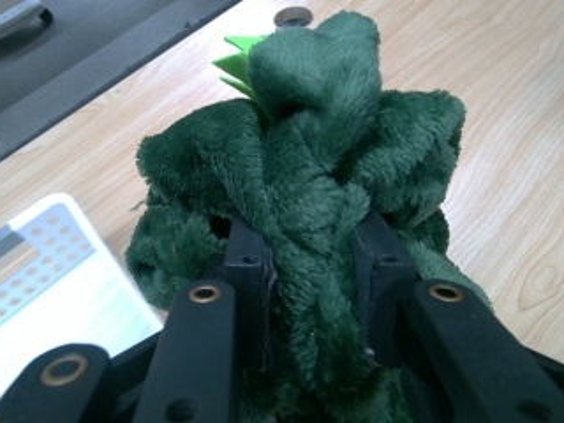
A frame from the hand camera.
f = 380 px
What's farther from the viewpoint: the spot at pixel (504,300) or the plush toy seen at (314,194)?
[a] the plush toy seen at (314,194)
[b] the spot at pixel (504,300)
[b] the spot at pixel (504,300)
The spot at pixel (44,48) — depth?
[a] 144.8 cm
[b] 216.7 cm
[a] 144.8 cm
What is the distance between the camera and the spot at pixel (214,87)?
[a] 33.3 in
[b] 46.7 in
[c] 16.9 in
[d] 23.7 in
[c] 16.9 in
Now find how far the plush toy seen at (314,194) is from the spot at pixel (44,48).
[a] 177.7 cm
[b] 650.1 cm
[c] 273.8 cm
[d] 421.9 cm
[a] 177.7 cm
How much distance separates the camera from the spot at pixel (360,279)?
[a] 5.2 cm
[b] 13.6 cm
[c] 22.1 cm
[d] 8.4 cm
[d] 8.4 cm
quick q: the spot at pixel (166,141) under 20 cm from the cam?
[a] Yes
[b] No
[a] Yes
